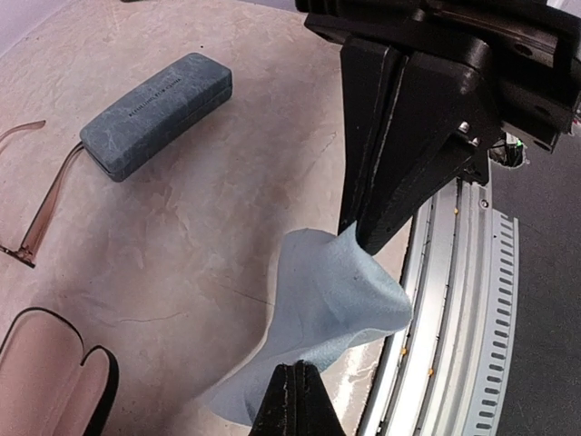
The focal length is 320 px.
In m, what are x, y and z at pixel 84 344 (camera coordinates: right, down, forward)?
(-0.162, 0.099, 0.202)

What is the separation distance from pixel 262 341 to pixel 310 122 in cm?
22.2

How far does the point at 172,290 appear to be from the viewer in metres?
0.234

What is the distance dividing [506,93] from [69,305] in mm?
307

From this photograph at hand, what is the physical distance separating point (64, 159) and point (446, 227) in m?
0.396

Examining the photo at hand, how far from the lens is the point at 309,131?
322 mm

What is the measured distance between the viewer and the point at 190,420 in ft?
0.627

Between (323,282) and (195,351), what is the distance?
14.8cm

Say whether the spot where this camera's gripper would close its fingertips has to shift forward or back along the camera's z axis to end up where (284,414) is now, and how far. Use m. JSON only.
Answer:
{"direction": "back", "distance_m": 0.028}

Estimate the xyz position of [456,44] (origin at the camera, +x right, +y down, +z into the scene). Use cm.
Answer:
(4.6, -4.8, 7.2)

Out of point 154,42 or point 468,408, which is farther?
point 154,42

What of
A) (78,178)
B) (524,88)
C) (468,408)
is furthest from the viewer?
(78,178)

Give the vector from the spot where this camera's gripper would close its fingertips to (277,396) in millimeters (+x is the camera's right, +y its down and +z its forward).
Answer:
(-5, -6, -21)

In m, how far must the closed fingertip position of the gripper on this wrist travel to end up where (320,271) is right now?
0.040

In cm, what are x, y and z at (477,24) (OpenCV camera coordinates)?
(5.3, -5.5, 6.9)

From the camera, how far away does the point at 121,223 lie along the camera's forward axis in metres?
0.252

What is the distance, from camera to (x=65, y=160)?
0.900 feet

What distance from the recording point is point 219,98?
31.5 centimetres

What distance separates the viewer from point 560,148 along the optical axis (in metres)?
0.384

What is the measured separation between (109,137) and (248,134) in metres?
0.135

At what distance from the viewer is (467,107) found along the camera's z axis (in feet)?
0.257

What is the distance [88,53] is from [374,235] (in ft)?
1.557

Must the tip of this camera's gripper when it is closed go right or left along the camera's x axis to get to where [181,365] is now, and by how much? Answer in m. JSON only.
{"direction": "left", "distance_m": 0.082}

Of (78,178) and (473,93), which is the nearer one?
(473,93)

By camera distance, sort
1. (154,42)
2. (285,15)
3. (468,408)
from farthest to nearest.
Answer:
(285,15), (154,42), (468,408)

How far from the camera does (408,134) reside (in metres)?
0.090
